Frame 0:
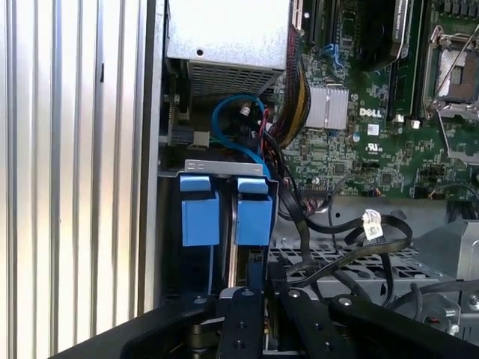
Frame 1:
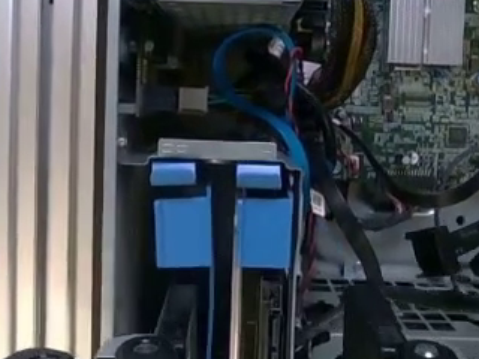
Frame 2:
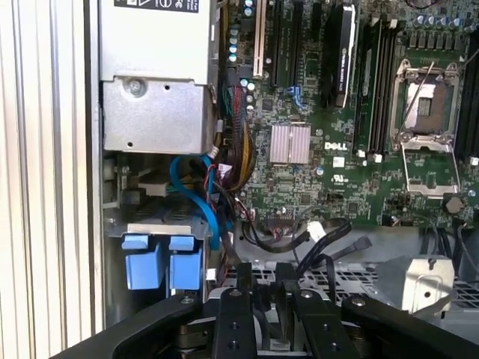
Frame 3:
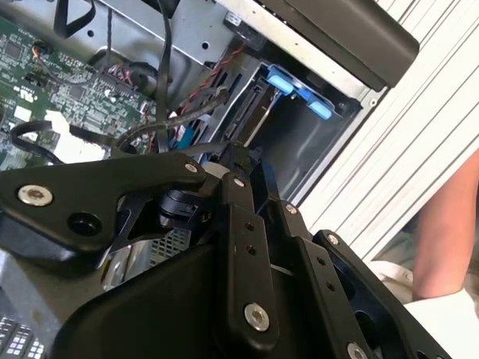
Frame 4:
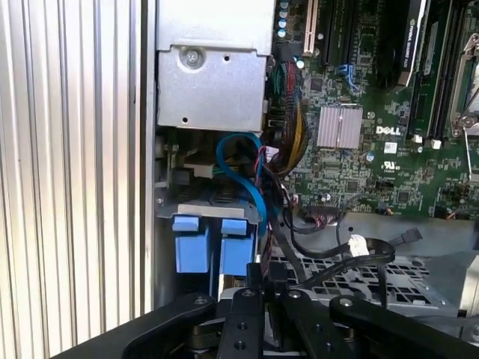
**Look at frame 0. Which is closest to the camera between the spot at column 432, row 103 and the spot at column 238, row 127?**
the spot at column 238, row 127

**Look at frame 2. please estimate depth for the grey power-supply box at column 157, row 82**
18.2 cm

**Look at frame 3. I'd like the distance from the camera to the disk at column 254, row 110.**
19.9 cm

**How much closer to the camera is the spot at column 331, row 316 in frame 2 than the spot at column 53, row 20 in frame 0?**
18.7 cm

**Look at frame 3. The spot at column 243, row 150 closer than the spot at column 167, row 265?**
no

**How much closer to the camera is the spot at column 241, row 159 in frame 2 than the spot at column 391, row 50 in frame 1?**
8.0 cm

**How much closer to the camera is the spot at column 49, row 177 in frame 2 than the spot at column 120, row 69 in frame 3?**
10.8 cm

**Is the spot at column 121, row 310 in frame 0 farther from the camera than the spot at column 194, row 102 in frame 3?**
yes

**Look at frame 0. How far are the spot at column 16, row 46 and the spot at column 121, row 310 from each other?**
28.6 cm

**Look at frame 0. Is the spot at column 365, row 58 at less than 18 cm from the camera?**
no

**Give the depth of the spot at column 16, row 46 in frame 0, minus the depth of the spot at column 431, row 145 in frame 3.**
-13.4 cm

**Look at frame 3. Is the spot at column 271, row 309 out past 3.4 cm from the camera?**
yes

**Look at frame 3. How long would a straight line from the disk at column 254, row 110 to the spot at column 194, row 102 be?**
7.6 cm

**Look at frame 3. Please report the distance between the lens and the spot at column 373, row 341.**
9.1 cm

